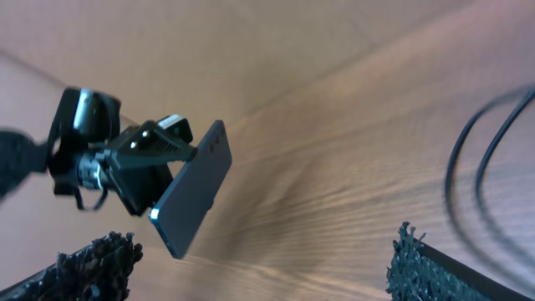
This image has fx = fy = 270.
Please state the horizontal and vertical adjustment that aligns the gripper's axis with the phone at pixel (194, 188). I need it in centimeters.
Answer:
Left by 7.8 centimeters, down by 9.0 centimeters.
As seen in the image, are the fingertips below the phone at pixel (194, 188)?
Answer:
Yes.
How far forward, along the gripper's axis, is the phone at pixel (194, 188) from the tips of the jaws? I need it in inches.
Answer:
Approx. 7.0 inches.
